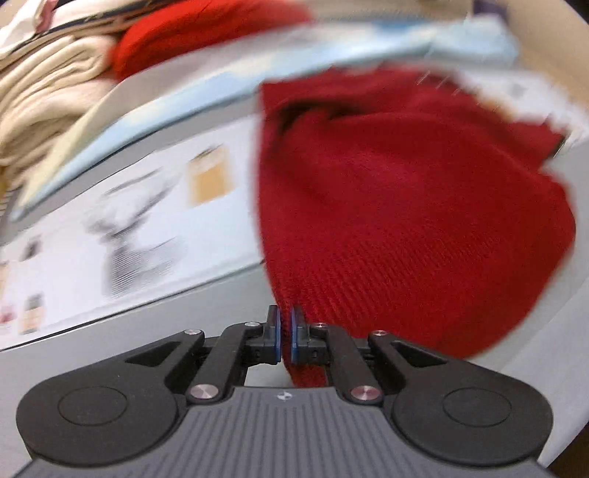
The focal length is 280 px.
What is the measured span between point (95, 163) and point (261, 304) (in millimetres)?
544

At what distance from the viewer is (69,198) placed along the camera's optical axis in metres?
0.469

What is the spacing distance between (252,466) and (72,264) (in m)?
0.474

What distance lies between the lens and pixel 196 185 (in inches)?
15.26

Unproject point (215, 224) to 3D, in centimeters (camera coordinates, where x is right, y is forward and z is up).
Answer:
(-9.1, 33.8, 2.7)

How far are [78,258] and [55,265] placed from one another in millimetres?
77

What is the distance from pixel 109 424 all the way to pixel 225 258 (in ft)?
0.879

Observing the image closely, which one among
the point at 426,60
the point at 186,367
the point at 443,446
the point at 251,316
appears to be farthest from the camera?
the point at 426,60

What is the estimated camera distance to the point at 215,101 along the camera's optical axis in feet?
1.694

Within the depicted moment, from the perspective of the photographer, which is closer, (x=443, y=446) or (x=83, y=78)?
(x=443, y=446)

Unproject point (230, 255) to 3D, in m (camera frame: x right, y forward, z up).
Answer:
(-0.064, 0.308, -0.011)

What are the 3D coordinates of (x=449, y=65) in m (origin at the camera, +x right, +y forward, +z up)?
(0.430, 0.510, 0.478)

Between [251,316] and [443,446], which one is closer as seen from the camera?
[443,446]

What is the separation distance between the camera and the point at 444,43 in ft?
1.738

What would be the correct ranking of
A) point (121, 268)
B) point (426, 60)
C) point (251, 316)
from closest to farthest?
point (251, 316), point (121, 268), point (426, 60)

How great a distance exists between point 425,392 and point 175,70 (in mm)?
731

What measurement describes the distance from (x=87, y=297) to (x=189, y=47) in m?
0.591

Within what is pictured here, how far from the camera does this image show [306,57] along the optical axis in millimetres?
562

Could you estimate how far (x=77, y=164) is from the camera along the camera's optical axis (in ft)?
1.627

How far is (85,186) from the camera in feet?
1.562

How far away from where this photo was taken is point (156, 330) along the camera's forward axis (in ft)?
0.886

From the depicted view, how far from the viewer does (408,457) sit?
38mm

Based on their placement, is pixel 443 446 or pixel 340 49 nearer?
pixel 443 446
